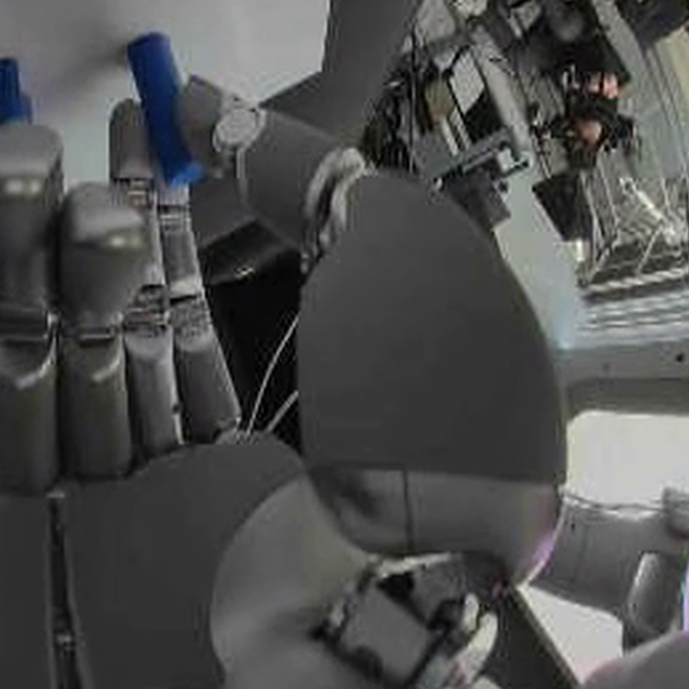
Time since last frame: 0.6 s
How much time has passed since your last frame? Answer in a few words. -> 0.6 s
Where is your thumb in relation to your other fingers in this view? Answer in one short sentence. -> The thumb is to the right of the other fingers.
what is distance between the spot at x=192, y=59 and the upright blue peg located at x=160, y=99 -> Roughly 4.6 centimeters.
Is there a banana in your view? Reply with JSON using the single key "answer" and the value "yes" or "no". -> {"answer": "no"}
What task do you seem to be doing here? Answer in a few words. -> Grasping or handling blue cylinders
Work out how far the upright blue peg located at x=160, y=99 is from the camera's viewpoint. -> It's about 8.8 centimeters away.
